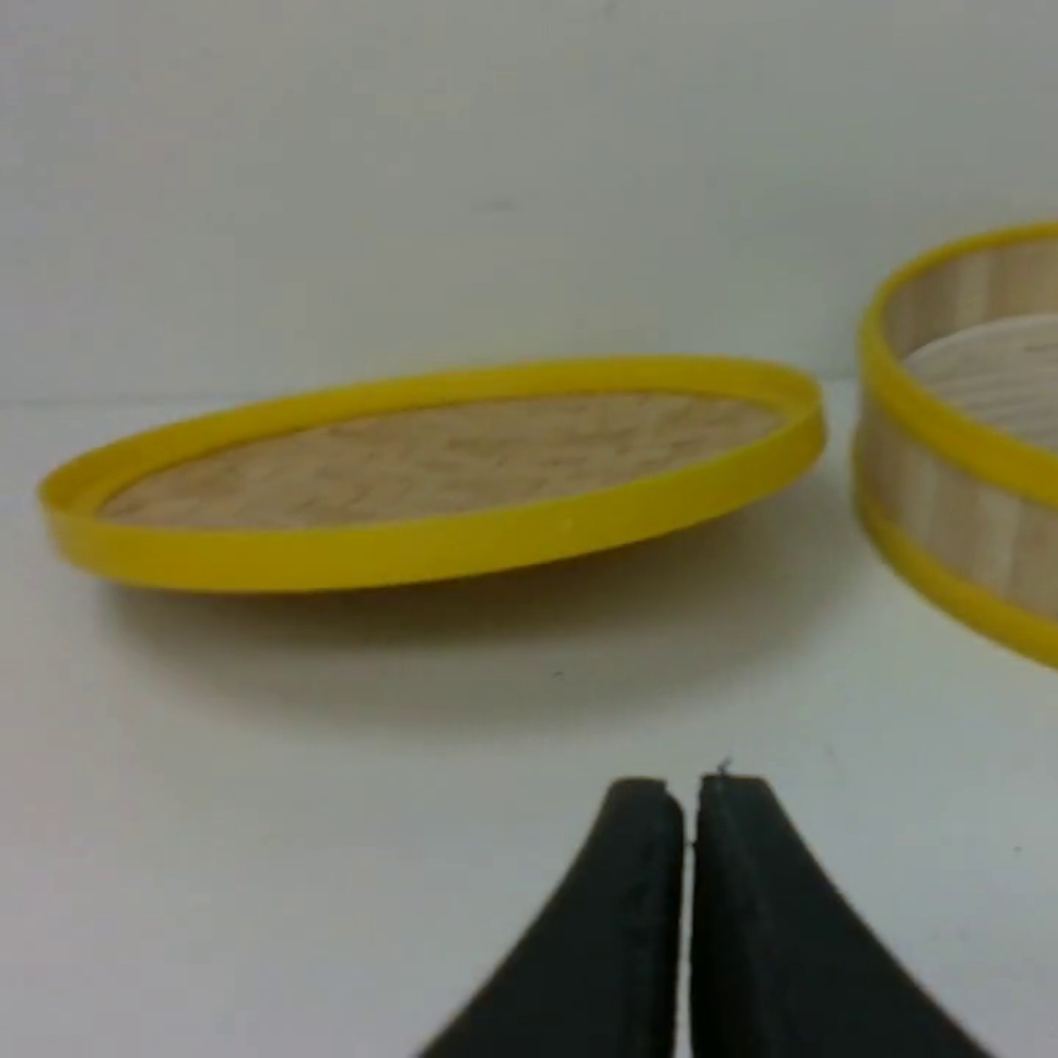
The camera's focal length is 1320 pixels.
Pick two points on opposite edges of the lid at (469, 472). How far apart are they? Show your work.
Real span ≈ 21.5 cm
Edges: (48, 524), (824, 430)
Span in the image = sqrt((824 - 48)^2 + (524 - 430)^2) = 782 px
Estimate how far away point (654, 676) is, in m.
0.397
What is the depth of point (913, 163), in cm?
56.1
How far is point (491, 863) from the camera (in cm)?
33.0
